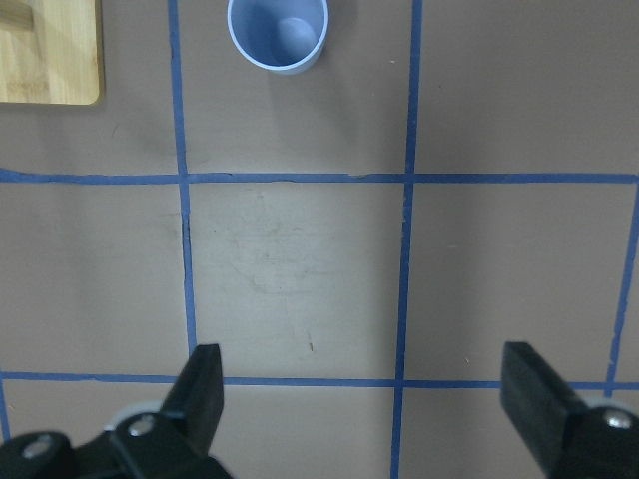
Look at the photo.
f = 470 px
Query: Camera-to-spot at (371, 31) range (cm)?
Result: ~45.8 centimeters
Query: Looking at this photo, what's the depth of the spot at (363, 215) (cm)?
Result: ~49.8 centimeters
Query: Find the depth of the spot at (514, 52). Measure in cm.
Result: ~45.7 centimeters
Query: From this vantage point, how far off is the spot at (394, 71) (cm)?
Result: ~46.5 centimeters
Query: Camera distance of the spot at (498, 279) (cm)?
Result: ~50.9 centimeters
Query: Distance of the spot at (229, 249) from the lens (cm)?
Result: ~51.2 centimeters
